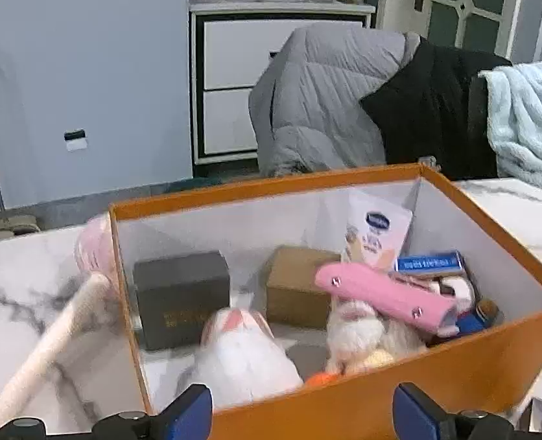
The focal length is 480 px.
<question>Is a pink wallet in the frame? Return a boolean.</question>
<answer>True</answer>
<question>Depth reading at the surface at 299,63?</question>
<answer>38.6 inches</answer>
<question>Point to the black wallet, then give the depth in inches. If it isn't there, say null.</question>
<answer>null</answer>
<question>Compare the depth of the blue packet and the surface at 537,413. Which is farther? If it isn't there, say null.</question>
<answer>The blue packet</answer>
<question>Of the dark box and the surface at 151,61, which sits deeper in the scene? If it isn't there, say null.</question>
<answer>The surface at 151,61</answer>
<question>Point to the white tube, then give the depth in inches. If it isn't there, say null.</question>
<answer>377,234, 15.7 inches</answer>
